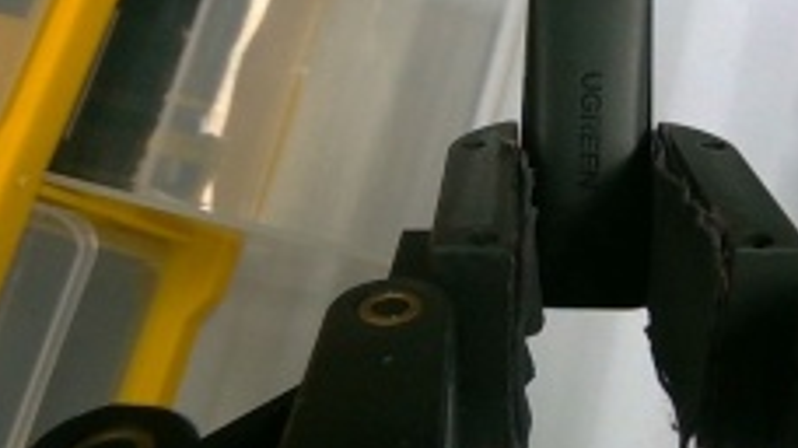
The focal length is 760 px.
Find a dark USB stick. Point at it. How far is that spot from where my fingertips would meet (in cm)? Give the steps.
Where the fingertips would meet: pixel (579, 215), depth: about 11.4 cm
Dark USB stick: pixel (589, 36), depth: about 9.1 cm
Ahead = object depth - fingertip depth = 9.1 - 11.4 = -2.3 cm
Right of the fingertips: about -0.1 cm
Down from the fingertips: about -2.3 cm
Straight-line distance = sqrt(ahead^2 + right^2 + down^2) = sqrt((-2.3)^2 + (-0.1)^2 + (-2.3)^2) = 3.3 cm
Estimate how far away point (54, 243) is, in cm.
15.4
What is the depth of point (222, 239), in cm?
23.1
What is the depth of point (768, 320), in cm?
6.8
